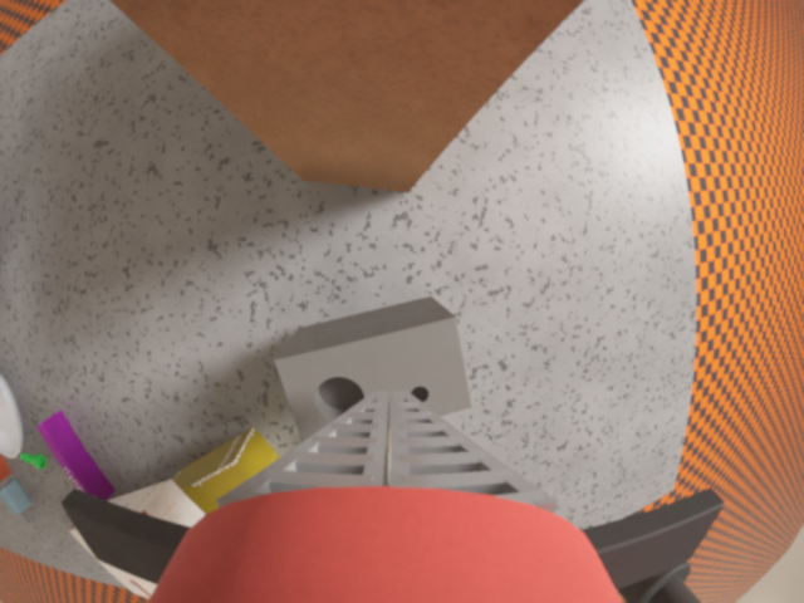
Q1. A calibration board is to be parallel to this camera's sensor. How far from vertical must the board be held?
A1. 79°

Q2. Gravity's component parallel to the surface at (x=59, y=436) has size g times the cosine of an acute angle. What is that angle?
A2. 0°

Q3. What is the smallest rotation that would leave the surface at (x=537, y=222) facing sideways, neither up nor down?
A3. 90°

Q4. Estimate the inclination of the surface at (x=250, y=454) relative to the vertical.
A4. 0°

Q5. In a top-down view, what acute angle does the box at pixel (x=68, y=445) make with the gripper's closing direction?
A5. 63°

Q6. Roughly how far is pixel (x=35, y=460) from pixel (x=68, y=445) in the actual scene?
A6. 2.7 in

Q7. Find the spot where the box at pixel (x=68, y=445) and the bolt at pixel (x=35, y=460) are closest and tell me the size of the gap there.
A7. 2.2 in

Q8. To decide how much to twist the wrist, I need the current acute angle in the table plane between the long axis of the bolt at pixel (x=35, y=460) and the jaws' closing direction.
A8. 3°

